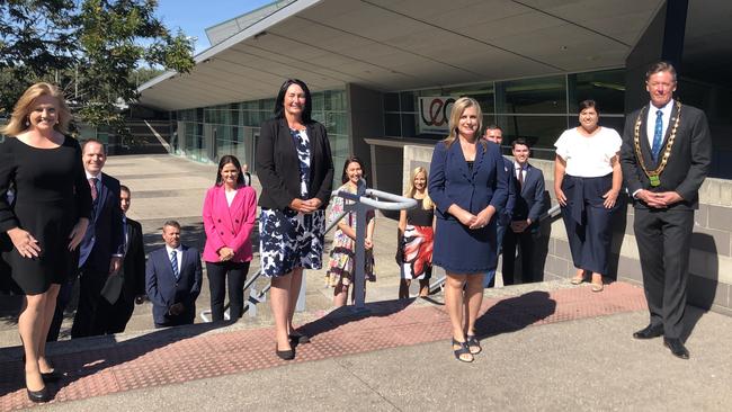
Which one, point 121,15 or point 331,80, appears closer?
point 121,15

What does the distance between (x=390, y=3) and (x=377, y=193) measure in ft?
24.4

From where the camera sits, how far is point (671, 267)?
3.85 metres

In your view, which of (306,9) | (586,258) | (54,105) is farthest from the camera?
(306,9)

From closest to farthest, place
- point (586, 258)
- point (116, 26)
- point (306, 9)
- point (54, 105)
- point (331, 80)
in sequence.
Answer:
1. point (54, 105)
2. point (586, 258)
3. point (116, 26)
4. point (306, 9)
5. point (331, 80)

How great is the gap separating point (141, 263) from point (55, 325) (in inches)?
41.0

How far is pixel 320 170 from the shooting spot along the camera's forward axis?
3.65 m

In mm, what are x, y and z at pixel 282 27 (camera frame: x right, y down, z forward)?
(-1987, -4227, 14281)

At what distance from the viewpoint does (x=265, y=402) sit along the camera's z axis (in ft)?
9.92

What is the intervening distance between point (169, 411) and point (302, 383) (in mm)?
701

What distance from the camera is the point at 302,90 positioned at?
3.61 m

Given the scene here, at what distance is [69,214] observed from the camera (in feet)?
10.3

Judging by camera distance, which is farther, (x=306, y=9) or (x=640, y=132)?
(x=306, y=9)

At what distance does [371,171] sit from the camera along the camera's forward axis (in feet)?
68.1

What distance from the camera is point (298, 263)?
3.66 metres

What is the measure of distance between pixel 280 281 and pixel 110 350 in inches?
44.8

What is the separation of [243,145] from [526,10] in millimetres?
24708

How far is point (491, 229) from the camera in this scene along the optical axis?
3746mm

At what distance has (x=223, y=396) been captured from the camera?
3.07 meters

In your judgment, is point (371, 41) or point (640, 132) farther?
point (371, 41)

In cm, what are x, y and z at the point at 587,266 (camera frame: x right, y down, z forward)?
(200, 54, 544)

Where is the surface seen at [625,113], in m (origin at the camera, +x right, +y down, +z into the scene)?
(4.63, -1.66, 10.75)

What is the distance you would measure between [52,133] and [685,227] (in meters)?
3.76
